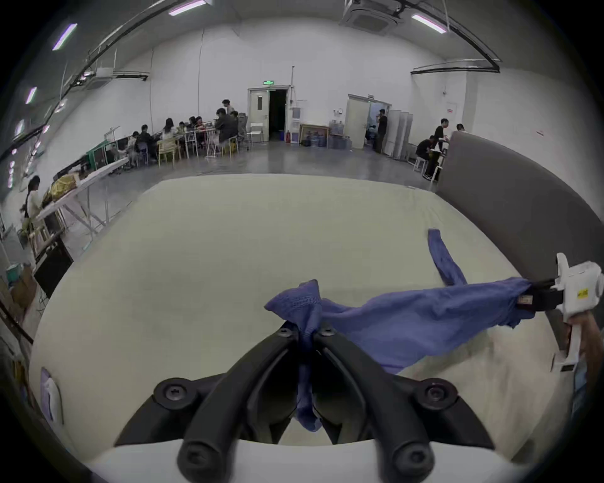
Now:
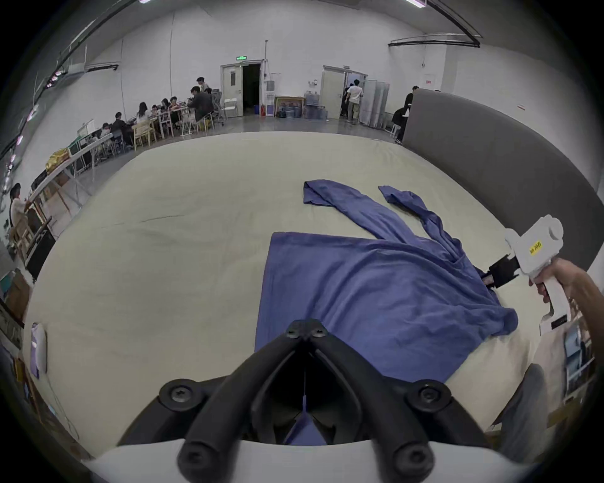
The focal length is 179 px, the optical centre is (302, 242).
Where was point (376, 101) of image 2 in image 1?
[400, 132]
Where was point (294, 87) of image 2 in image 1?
[320, 115]
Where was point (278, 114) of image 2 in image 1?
[303, 142]
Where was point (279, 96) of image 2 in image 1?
[304, 124]
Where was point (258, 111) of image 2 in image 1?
[283, 138]
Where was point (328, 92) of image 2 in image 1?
[353, 122]
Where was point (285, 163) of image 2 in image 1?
[322, 236]
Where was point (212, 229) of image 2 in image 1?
[241, 350]
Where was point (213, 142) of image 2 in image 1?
[237, 185]
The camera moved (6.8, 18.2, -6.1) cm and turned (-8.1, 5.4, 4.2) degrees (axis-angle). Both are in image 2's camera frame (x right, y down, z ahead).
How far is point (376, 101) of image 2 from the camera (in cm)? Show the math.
Match in image 1: (400, 132)
Lens distortion: too large to triangulate
Depth by eye ~ 454.7 cm
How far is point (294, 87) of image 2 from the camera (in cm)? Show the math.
Match in image 1: (320, 115)
Lens distortion: too large to triangulate
Depth by eye ~ 471.4 cm
